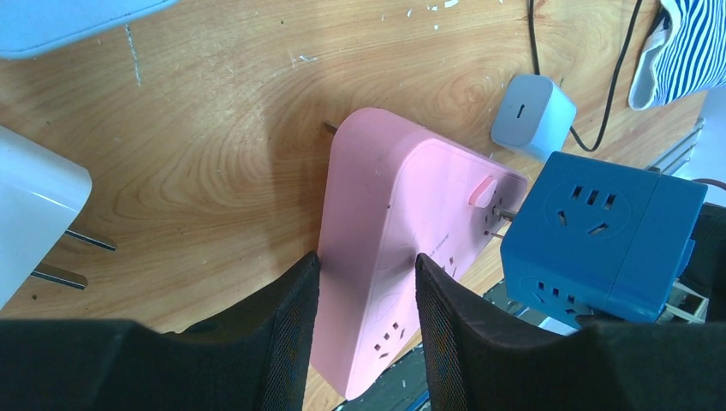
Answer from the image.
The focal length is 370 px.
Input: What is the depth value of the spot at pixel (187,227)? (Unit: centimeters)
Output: Maybe 12.8 cm.
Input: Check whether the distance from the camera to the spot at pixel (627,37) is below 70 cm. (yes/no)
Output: yes
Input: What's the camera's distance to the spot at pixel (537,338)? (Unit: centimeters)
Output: About 4.0 cm.
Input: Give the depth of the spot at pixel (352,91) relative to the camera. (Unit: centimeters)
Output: 15.1 cm.
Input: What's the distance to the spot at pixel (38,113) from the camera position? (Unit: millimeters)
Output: About 93 mm.
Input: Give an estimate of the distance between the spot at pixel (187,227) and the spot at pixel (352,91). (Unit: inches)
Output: I get 3.2 in.
